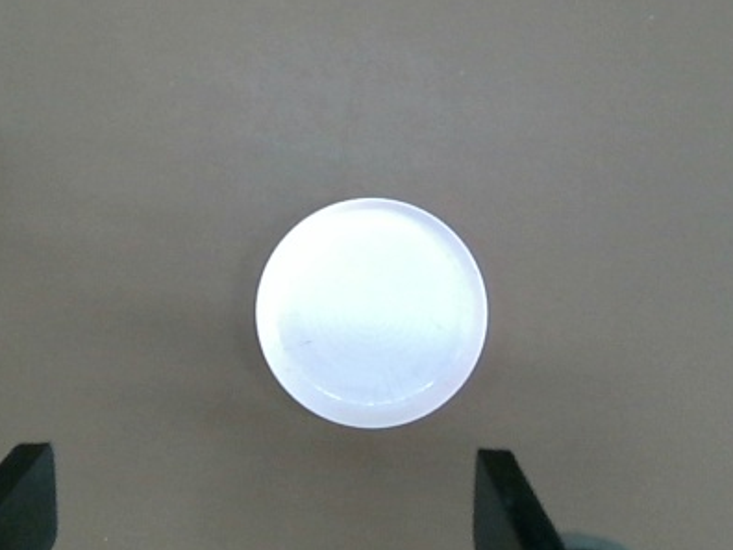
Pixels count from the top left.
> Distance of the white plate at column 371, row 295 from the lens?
Approx. 58.3 cm
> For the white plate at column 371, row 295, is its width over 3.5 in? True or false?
True
